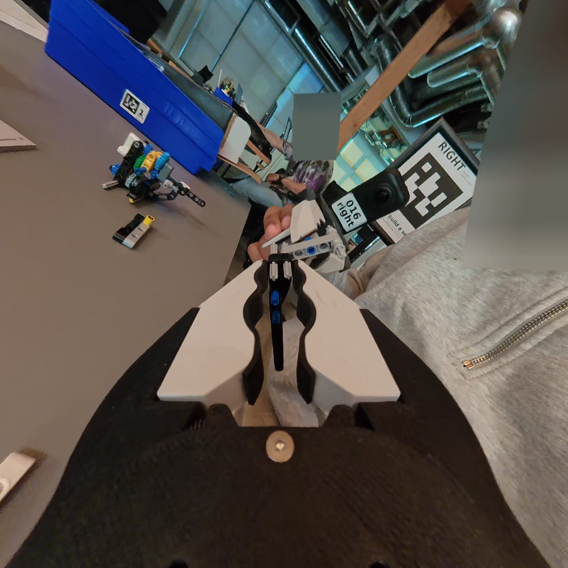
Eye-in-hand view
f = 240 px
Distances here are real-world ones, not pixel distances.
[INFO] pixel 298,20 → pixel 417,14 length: 3221 millimeters
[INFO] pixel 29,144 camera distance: 205 millimeters
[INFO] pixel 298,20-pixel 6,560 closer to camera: pixel 6,560
